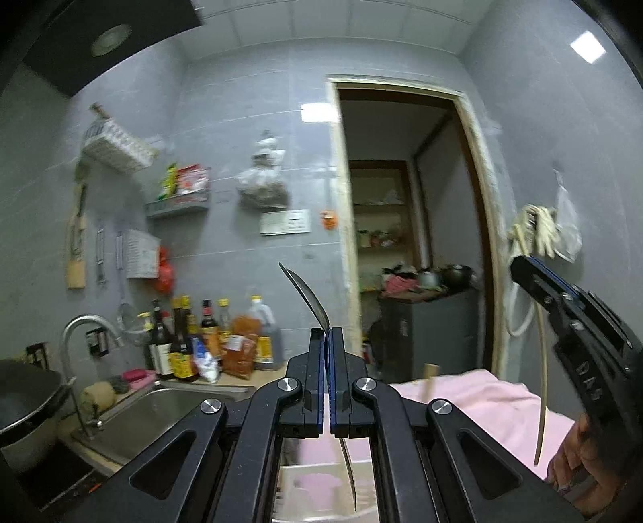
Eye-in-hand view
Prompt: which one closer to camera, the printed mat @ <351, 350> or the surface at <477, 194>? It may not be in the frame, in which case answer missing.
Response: missing

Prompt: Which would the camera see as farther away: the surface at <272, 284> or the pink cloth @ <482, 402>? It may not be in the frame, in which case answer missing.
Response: surface at <272, 284>

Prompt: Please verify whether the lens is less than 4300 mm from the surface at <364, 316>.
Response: Yes.

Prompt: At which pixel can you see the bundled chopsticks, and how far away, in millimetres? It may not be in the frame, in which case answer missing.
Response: missing

